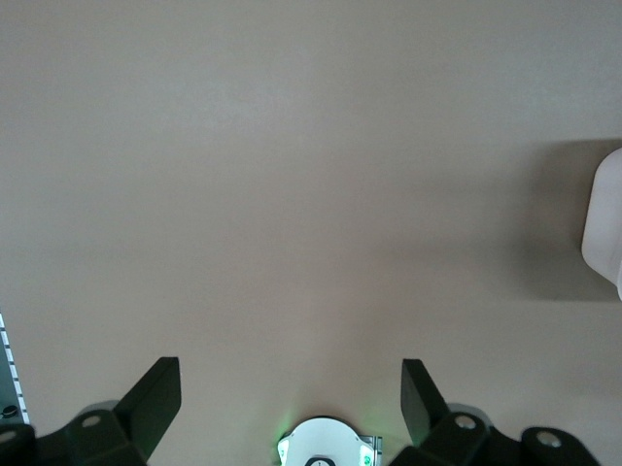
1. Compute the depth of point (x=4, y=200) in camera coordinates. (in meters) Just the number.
0.675
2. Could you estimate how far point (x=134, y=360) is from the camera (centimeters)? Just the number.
73.6
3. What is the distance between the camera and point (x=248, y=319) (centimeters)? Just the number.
68.9
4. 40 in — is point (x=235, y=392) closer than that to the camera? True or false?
true
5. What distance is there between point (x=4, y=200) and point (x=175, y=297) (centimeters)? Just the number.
35.3
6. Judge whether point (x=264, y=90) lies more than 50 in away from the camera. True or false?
false
